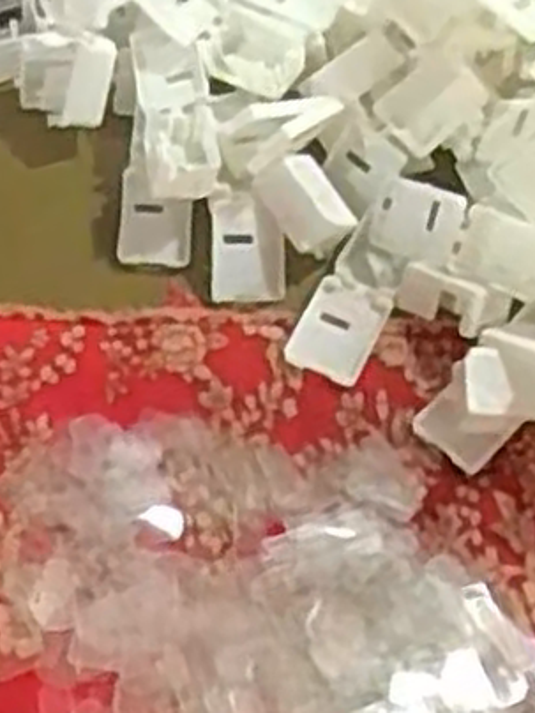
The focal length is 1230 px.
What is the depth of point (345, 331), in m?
0.310
